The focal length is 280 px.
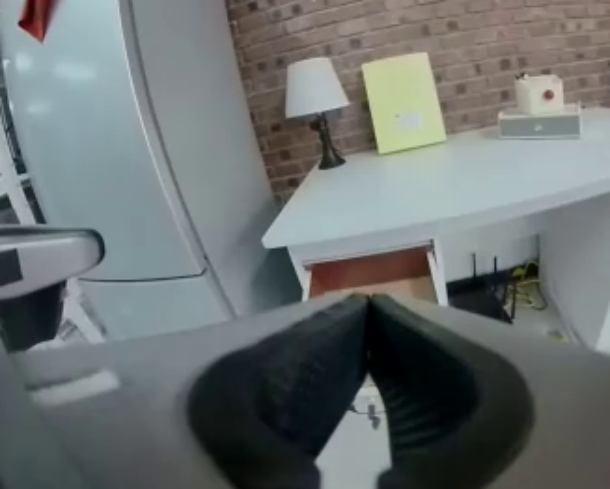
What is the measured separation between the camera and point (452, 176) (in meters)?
0.598

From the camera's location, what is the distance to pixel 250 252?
0.908m

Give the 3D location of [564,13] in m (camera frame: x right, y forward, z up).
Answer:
(0.960, 0.526, 0.810)

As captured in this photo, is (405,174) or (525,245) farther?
(525,245)

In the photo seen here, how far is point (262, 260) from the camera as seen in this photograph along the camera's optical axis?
982mm

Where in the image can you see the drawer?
(374, 277)

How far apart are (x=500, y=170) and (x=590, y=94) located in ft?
2.630

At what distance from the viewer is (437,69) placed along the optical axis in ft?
2.589

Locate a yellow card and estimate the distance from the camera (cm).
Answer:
(402, 103), 81.2 cm

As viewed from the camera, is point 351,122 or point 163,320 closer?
point 163,320

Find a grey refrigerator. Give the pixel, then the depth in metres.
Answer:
(129, 127), 0.509 metres

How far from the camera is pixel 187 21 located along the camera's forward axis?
0.604 m

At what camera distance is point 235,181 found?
864 mm

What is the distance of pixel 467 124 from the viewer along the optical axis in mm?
866

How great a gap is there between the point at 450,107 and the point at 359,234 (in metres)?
0.713

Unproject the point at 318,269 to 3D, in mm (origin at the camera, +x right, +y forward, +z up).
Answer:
(31, 705, -61)

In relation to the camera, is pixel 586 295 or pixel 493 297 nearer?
pixel 586 295

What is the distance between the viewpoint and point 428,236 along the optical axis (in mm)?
552

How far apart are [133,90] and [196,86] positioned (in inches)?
9.56

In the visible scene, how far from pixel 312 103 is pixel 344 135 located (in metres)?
0.262
